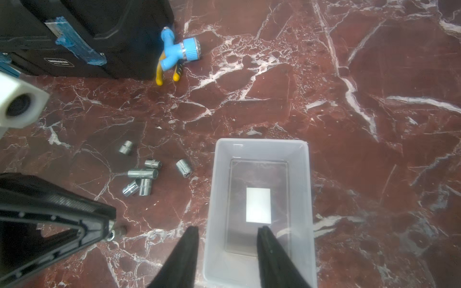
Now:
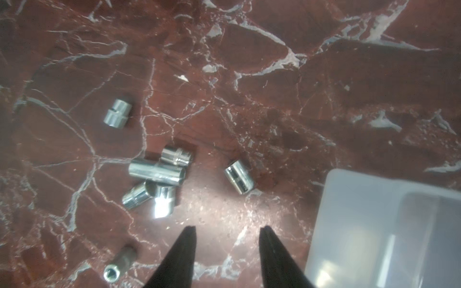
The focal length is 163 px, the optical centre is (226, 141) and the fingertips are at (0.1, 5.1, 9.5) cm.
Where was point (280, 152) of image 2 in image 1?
[206, 155]
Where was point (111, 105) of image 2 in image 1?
[123, 143]
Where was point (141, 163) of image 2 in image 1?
[134, 169]
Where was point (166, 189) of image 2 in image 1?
[146, 180]
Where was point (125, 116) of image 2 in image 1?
[129, 148]
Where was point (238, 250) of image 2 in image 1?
[186, 216]
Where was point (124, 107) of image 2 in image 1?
[129, 144]
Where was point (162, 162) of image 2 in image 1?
[145, 167]
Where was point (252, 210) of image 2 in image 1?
[193, 189]
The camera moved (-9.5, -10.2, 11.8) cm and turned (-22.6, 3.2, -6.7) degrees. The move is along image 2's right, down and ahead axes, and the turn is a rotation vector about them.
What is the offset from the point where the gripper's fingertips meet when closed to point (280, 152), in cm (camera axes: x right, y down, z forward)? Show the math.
Same point in image 1: (206, 155)
Lens distortion: small
Without the rotation = (206, 155) rotated by (22.6, -3.2, 6.7) degrees = (198, 86)
Disparity in x = 198 - 280 = -82 px
Pixels from centre = 198 - 226 = -28 px
Depth = (focal length * move right - pixels from centre * move ahead) / disparity = (163 * (-9.5) - (-28) * 11.8) / (-82) = (-1548.5 - (-330.4)) / (-82) = -1218.1 / (-82) = 14.9 cm
Right of the camera = (x - centre x) * depth / focal length = (280 - 226) * 14.9 / 163 = 4.9 cm
Down from the camera = (y - centre y) * depth / focal length = (152 - 141) * 14.9 / 163 = 1.0 cm
Offset = (right, down, depth) - fingertips = (4.9, 1.0, 14.9) - (0.1, 5.1, 9.5) = (4.8, -4.1, 5.4) cm
Between the fingers? no
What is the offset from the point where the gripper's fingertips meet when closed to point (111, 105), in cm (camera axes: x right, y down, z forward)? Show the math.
Same point in image 1: (123, 143)
Lens distortion: small, but non-square pixels can throw off triangulation
Depth: about 16.2 cm
Right of the camera: about -11.5 cm
Down from the camera: about -3.3 cm
Offset = (right, down, depth) - fingertips = (-11.5, -3.3, 16.2) - (0.1, 5.1, 9.5) = (-11.6, -8.4, 6.7) cm
Between the fingers? no
